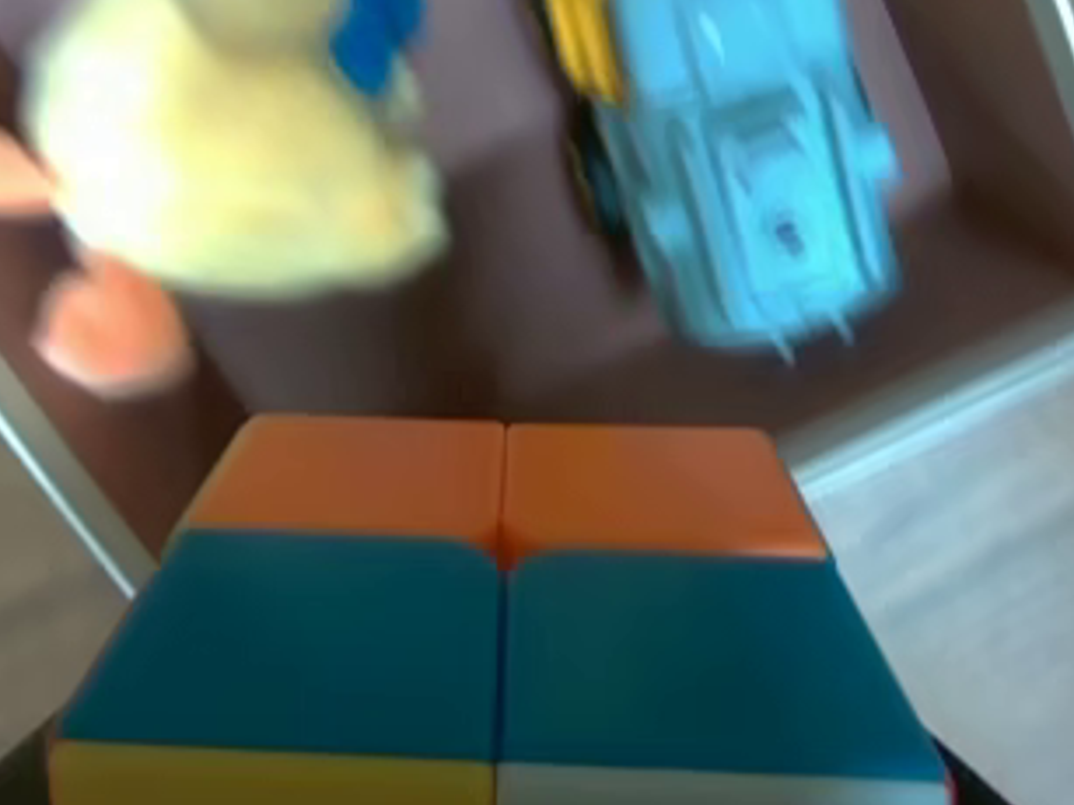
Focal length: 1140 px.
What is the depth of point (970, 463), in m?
0.31
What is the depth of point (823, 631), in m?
0.07
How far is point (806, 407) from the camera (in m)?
0.23
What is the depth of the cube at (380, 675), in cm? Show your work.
Real size ≈ 4.9 cm
Edges: (89, 675), (893, 675)
Size in the image = 893 - 89 = 804 px
Distance from the camera = focal length · real size / size in the image = 1140 · 4.9 / 804 = 6.9 cm
